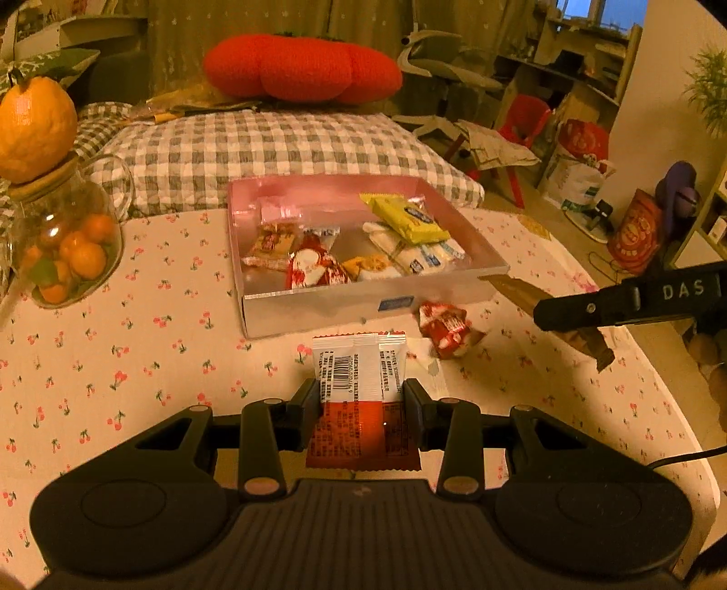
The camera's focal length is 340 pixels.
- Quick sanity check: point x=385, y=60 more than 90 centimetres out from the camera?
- No.
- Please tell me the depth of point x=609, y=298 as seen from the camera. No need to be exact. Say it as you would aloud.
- Twelve centimetres.
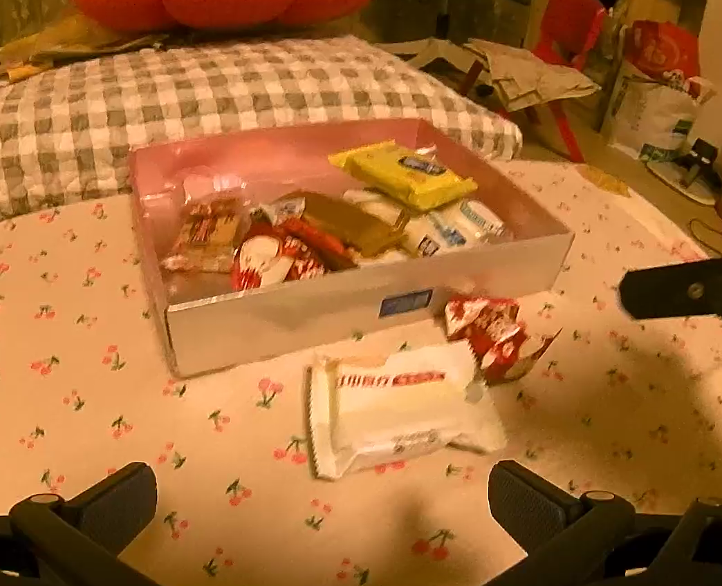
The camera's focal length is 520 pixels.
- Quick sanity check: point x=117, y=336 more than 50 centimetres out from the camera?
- No.
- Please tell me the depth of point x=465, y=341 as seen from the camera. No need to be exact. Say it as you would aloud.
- Twenty-six centimetres.
